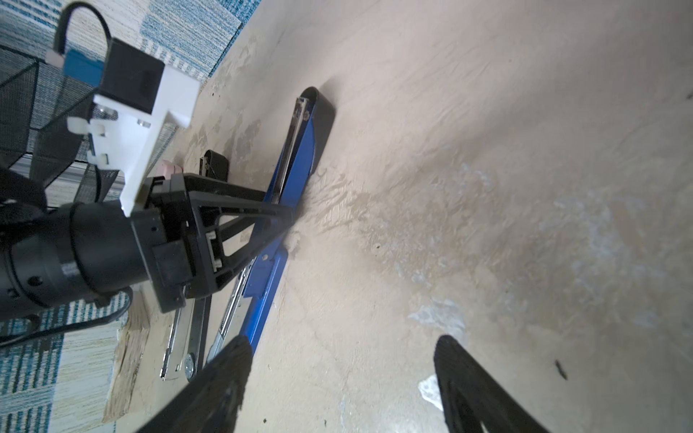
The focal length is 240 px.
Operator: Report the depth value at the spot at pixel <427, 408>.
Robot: roughly 138 millimetres
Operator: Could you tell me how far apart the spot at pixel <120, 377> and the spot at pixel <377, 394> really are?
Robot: roughly 586 millimetres
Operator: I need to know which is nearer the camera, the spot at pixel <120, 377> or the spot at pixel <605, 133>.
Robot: the spot at pixel <605, 133>
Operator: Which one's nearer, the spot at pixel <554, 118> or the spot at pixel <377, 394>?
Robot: the spot at pixel <554, 118>
